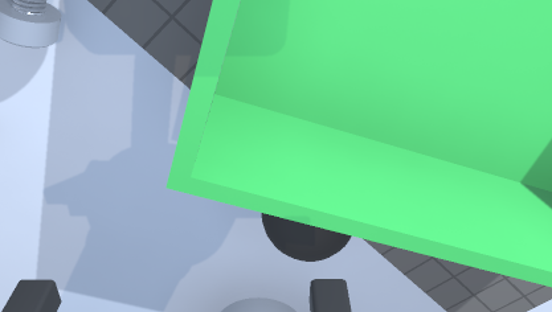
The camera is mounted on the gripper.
The distance from the camera to the surface at [97, 42] is 0.198 m.
Measured from the camera, the surface at [58, 201] is 0.244 m away.
Of the surface at [20, 7] and the surface at [539, 298], the one farther from the camera is the surface at [539, 298].
From the look of it, the surface at [400, 131] is 0.214 m from the camera.
The z-distance from the camera to the surface at [290, 62] is 0.197 m.
The photo places the surface at [322, 12] at a depth of 0.185 m.
